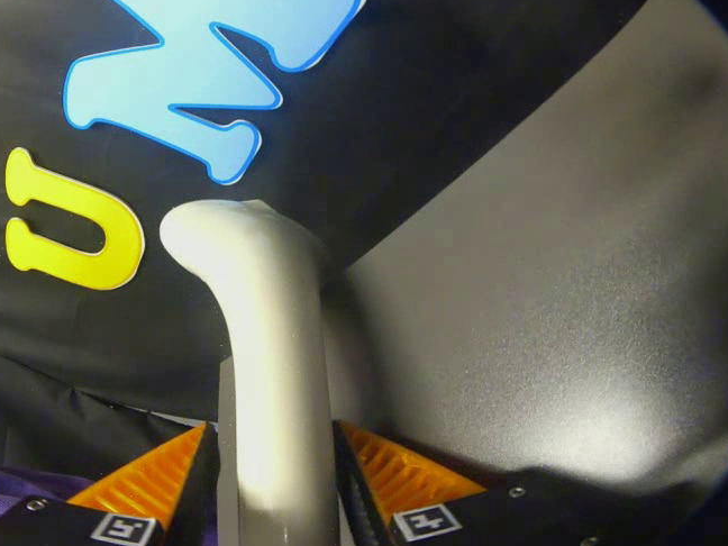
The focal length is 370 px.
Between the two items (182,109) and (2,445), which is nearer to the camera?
(182,109)

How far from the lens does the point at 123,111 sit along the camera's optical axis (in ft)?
1.242

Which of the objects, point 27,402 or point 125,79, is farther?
point 27,402

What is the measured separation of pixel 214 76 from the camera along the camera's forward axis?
0.375m

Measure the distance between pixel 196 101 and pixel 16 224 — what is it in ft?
1.513

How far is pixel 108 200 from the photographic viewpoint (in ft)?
1.561

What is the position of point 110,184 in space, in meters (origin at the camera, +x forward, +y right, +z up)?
(0.458, -0.384, 0.162)

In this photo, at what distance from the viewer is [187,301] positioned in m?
0.652

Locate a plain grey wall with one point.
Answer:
[580,279]

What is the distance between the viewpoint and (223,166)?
18.76 inches

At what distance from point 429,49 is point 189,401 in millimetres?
1007

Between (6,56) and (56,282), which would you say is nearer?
(6,56)

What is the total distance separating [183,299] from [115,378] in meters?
0.393

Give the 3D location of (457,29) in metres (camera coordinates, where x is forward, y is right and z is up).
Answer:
(0.362, 0.147, 0.346)

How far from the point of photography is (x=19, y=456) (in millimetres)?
566

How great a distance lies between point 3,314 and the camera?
0.578 m

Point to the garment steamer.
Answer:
(272, 391)

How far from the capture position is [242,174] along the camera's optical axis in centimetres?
49.2

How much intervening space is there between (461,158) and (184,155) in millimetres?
401
